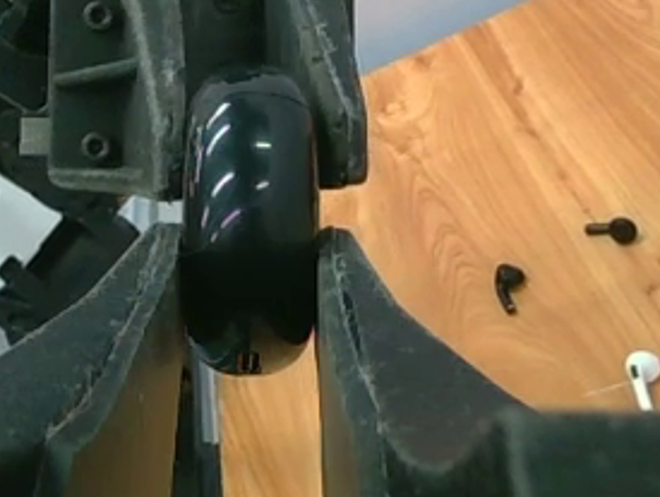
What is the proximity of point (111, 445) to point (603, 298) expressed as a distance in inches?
18.26

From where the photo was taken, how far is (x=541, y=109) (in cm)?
65.7

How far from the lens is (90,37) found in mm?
207

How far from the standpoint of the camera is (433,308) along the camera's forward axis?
0.565 meters

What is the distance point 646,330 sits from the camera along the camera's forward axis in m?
0.493

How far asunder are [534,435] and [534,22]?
0.743m

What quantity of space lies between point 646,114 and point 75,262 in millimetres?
373

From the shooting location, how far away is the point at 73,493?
2.88 inches

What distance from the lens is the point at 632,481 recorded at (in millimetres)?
34

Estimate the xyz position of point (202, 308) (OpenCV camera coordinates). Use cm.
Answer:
(-1.8, 0.8, 13.6)

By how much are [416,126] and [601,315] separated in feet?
0.798

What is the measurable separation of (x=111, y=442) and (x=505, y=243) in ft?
1.671

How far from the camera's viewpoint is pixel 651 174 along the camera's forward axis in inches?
22.42

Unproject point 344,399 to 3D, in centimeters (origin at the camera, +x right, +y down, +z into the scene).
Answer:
(0.1, 1.3, 8.6)

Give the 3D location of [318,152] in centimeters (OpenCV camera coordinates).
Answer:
(-0.2, -1.6, 15.0)

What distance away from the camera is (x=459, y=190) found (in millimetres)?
631

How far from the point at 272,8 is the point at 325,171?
6.7cm

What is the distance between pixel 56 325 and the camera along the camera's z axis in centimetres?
10.3
